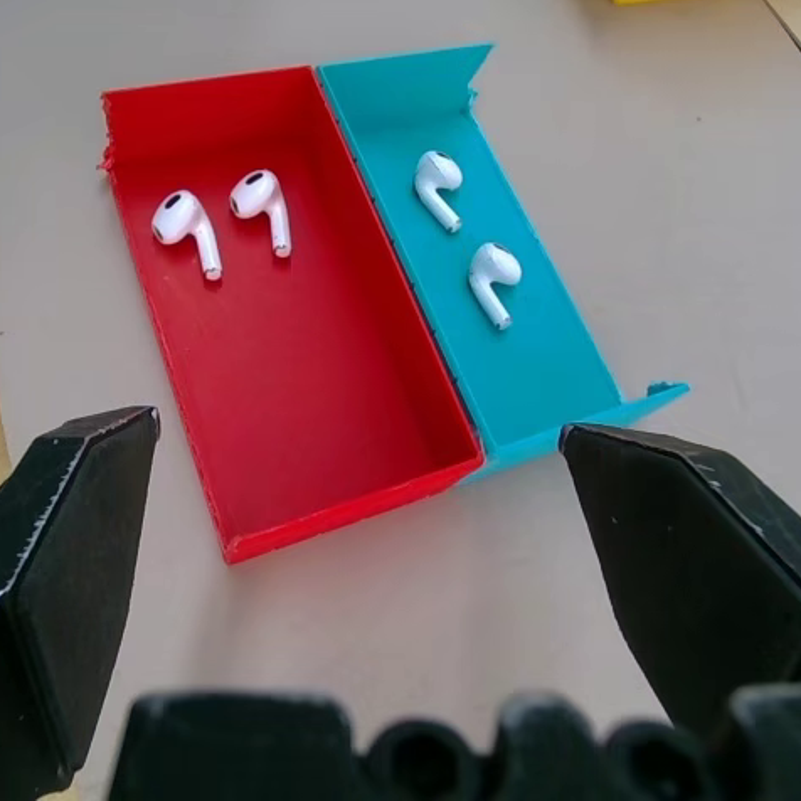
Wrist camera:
which way does the red tray at <327, 421> move in the image to get to the tiny glossy white earbud, up or down? up
How far should the red tray at <327, 421> move left/right, up/down and forward/back, in the camera's frame, to reach where the blue tray at <532, 379> is? In centimetres, please. right by 7.6 / up by 1.4 / forward by 2.7
Does the red tray at <327, 421> appear to the left or to the right of the tiny glossy white earbud in the frame? left
Does the red tray at <327, 421> come in wider than 10 cm? no
